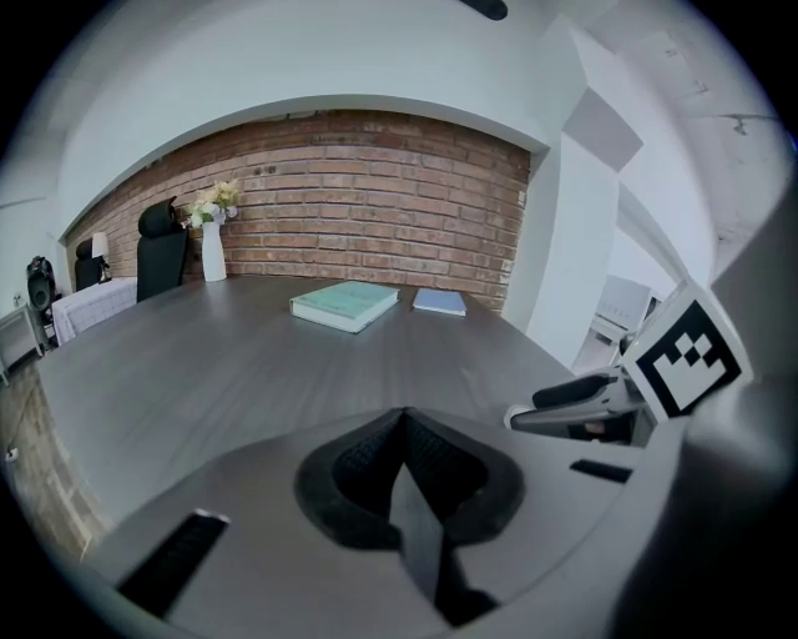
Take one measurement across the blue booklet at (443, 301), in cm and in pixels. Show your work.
Physical size ≈ 16.0 cm
Edges: (414, 297), (465, 305)
Size in the image = √((465 - 414)² + (305 - 297)²) = 52 px
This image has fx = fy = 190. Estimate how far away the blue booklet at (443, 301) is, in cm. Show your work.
Depth = focal length × physical size / size in the image = 190 × 16.0 / 52 = 58.5 cm
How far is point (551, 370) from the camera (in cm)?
28.3
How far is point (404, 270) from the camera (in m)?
0.74
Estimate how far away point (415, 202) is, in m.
0.64
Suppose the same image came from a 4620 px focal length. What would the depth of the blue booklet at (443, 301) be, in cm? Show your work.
Depth = focal length × physical size / size in the image = 4620 × 16.0 / 52 = 1421.5 cm
